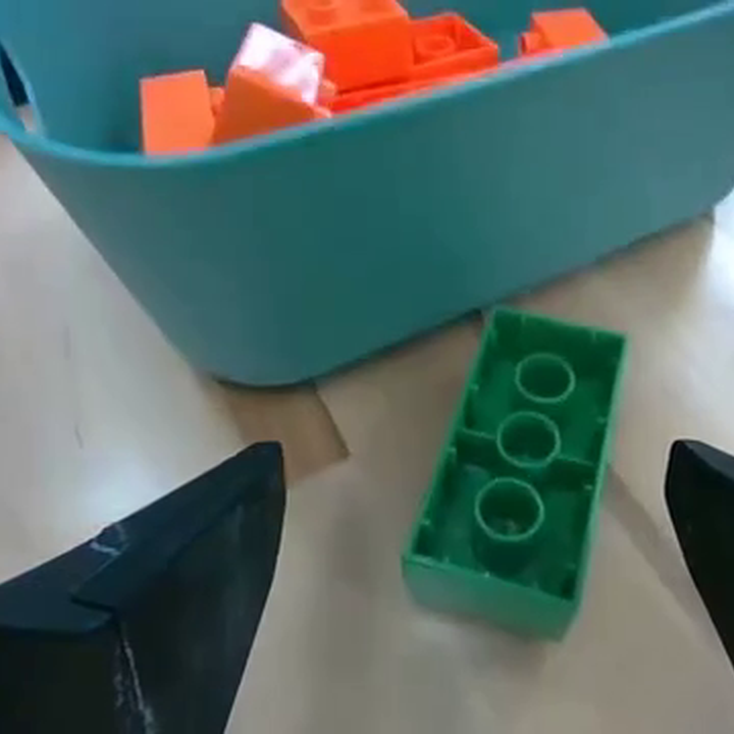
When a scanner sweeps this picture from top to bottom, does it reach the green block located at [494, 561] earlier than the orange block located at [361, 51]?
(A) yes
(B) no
B
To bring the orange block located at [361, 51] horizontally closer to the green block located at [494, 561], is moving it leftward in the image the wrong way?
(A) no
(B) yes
B
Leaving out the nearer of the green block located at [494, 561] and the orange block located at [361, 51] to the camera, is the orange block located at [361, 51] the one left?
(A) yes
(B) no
A
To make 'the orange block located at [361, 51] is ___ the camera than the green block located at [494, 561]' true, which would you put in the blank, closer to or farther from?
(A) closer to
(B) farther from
B
